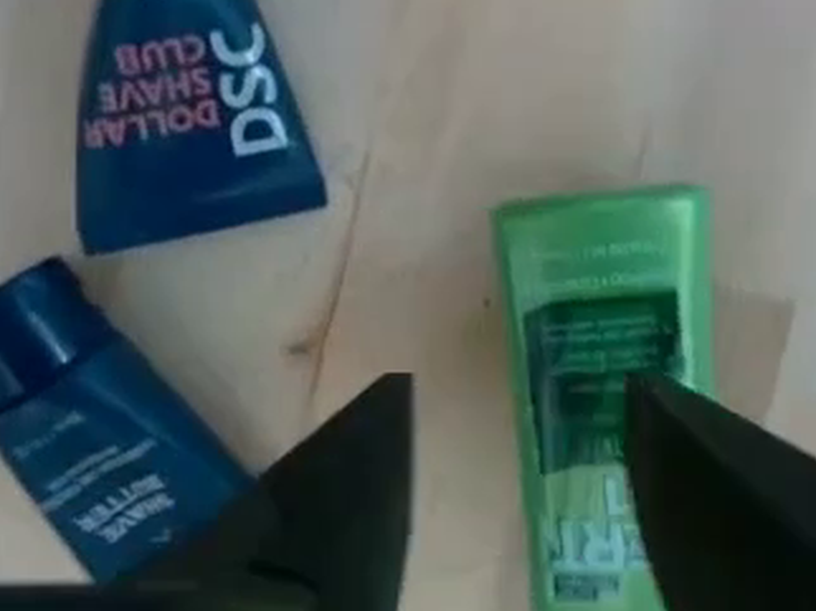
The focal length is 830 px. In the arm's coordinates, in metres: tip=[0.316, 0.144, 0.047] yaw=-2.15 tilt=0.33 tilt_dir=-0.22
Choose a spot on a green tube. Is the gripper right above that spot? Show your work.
Green tube: at (606, 434)
Going straight down, the gripper lands at: (542, 380)
Gap right in the picture ≈ 0.010 m
Gap up in the picture ≈ -0.009 m
Picture right, in the arm's axes = (cos(yaw), sin(yaw)) = (cos(-2.15), sin(-2.15)) = (-0.547, -0.837)
Picture up, in the arm's axes = (-sin(yaw), cos(yaw)) = (0.837, -0.547)
Move = gap right × picture right + gap up × picture up = 0.010 × (-0.547, -0.837) + (-0.009) × (0.837, -0.547) = (-0.013, -0.003) m
Goal = tip + move = (0.316, 0.144) + (-0.013, -0.003) = (0.303, 0.141) m
Distance to move = √((-0.013)² + (-0.003)²) = 0.013 m
Lined up (within 0.02 m)? 0.013 < 0.02, so yes
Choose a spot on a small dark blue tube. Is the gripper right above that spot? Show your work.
Small dark blue tube: at (84, 434)
Going straight down, the gripper lands at: (542, 380)
Gap right in the picture ≈ -0.083 m
Gap up in the picture ≈ -0.011 m
Picture right, in the arm's axes = (cos(yaw), sin(yaw)) = (cos(-2.15), sin(-2.15)) = (-0.547, -0.837)
Picture up, in the arm's axes = (-sin(yaw), cos(yaw)) = (0.837, -0.547)
Move = gap right × picture right + gap up × picture up = -0.083 × (-0.547, -0.837) + (-0.011) × (0.837, -0.547) = (0.036, 0.075) m
Goal = tip + move = (0.316, 0.144) + (0.036, 0.075) = (0.352, 0.219) m
Distance to move = √(0.036² + 0.075²) = 0.083 m
Lined up (within 0.02 m)? 0.083 ≥ 0.02, so no
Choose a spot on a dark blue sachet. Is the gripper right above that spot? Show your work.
Dark blue sachet: at (171, 67)
Going straight down, the gripper lands at: (542, 380)
Gap right in the picture ≈ -0.067 m
Gap up in the picture ≈ 0.054 m
Picture right, in the arm's axes = (cos(yaw), sin(yaw)) = (cos(-2.15), sin(-2.15)) = (-0.547, -0.837)
Picture up, in the arm's axes = (-sin(yaw), cos(yaw)) = (0.837, -0.547)
Move = gap right × picture right + gap up × picture up = -0.067 × (-0.547, -0.837) + 0.054 × (0.837, -0.547) = (0.082, 0.027) m
Goal = tip + move = (0.316, 0.144) + (0.082, 0.027) = (0.398, 0.171) m
Distance to move = √(0.082² + 0.027²) = 0.086 m
Lined up (within 0.02 m)? 0.086 ≥ 0.02, so no
